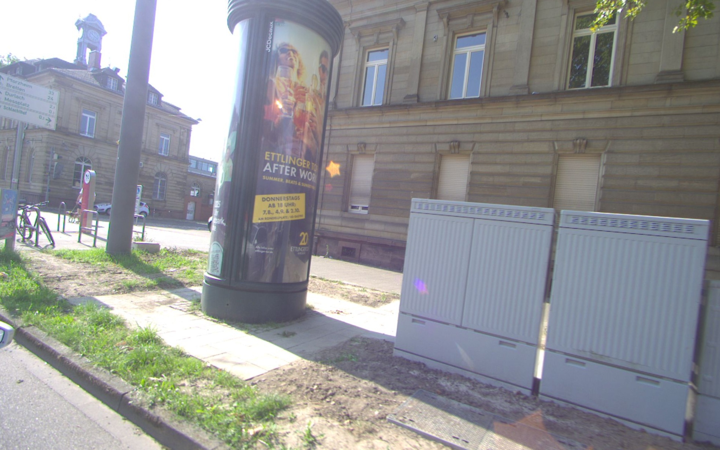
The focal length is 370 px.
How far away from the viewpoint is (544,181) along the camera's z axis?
10340 mm

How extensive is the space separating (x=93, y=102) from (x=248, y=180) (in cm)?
3579

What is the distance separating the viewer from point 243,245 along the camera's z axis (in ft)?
16.1

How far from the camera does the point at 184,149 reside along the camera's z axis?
3924cm

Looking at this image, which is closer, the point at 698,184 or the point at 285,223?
the point at 285,223

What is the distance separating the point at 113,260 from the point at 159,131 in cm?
3423

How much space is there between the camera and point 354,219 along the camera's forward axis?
44.4ft

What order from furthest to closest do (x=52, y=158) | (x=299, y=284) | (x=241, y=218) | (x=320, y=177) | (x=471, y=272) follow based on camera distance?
(x=52, y=158) > (x=320, y=177) > (x=299, y=284) > (x=241, y=218) > (x=471, y=272)

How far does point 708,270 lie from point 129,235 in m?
9.40

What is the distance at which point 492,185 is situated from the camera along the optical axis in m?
11.1

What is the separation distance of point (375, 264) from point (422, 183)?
3.09 meters

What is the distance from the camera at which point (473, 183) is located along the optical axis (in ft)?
37.4

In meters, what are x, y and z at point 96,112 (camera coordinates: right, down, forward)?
(-23.12, -10.28, 32.22)

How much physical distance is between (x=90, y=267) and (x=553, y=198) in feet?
36.3

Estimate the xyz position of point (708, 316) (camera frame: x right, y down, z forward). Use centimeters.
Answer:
(277, 63, 295)

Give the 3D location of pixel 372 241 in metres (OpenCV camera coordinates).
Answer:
(0.37, 0.21, 12.99)

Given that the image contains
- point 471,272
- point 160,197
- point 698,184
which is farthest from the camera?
point 160,197

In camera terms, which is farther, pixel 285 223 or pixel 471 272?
pixel 285 223

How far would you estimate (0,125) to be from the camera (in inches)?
1377

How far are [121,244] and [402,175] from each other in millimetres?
8334

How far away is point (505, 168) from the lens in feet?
35.7

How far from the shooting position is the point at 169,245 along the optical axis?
38.7ft

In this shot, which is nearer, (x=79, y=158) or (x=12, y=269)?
(x=12, y=269)
